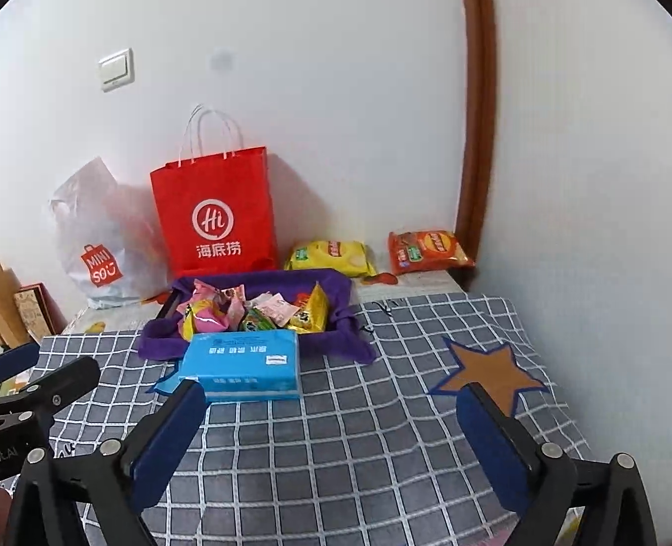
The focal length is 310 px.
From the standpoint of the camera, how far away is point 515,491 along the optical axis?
5.8 centimetres

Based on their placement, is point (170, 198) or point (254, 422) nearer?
point (254, 422)

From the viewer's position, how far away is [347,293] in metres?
0.55

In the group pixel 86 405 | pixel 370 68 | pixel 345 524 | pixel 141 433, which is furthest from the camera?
pixel 370 68

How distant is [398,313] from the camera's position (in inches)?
20.81

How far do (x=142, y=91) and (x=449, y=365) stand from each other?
78.9 cm

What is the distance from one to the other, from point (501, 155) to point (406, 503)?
0.67 metres

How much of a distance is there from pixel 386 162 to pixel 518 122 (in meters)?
0.31

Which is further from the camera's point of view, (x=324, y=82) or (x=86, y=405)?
(x=324, y=82)

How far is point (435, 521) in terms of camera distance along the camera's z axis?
21.5cm

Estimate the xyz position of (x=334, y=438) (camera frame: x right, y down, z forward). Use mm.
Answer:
(-2, 192, 320)

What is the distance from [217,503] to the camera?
0.762 ft

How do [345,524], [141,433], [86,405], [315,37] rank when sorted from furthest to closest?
[315,37] → [86,405] → [345,524] → [141,433]

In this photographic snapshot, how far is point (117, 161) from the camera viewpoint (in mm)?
534

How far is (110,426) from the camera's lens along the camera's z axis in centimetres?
29.7

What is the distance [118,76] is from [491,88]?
81.6cm

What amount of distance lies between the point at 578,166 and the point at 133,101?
85.7 centimetres

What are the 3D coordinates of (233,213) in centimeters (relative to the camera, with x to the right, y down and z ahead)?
(-19.4, -11.6, 55.3)

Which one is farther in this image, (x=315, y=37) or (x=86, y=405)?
(x=315, y=37)

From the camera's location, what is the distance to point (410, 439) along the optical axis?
0.31 meters

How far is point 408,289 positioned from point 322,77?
47.6 cm

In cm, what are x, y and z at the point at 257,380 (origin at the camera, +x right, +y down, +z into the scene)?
(-9.6, 12.9, 34.4)

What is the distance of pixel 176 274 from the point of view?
0.60 m
